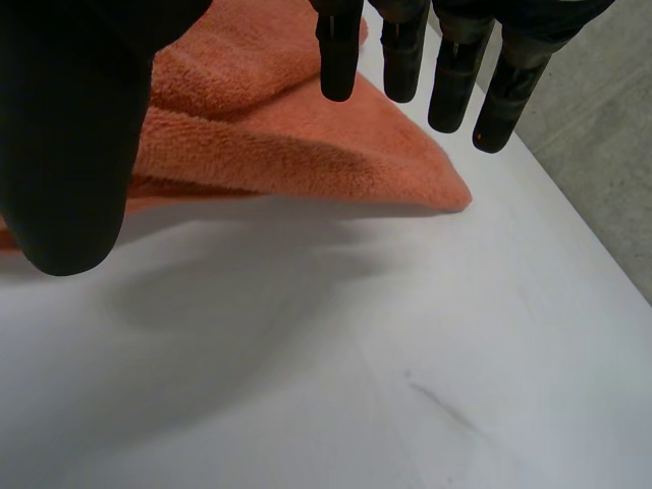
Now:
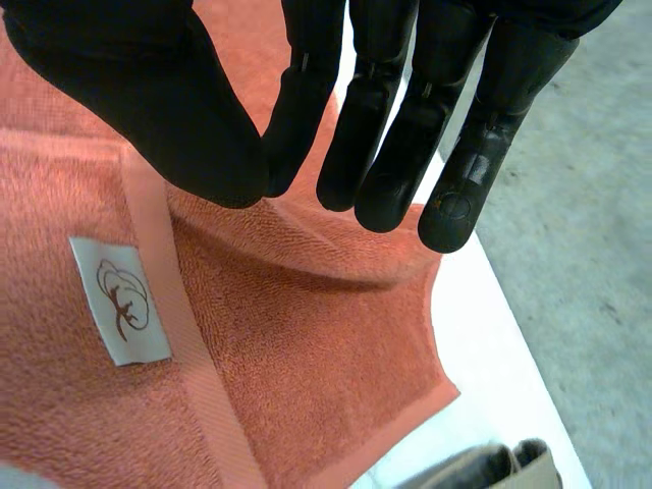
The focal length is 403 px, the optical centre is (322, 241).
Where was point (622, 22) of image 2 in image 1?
out of view
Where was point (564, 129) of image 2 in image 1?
out of view
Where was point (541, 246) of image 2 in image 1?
out of view
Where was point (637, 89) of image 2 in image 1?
out of view
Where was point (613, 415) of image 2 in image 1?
out of view
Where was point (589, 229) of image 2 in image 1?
out of view
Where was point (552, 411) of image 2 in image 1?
out of view
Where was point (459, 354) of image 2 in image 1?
out of view
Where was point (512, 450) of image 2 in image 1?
out of view
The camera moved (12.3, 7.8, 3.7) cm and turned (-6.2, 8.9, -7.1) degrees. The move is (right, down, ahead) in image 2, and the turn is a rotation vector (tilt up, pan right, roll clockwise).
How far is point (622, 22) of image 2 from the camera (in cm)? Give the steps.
Match in image 1: out of view, so can't triangulate
Depth ≈ 45.7 cm
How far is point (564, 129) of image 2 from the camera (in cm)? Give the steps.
Match in image 1: out of view, so can't triangulate
Depth ≈ 49.9 cm
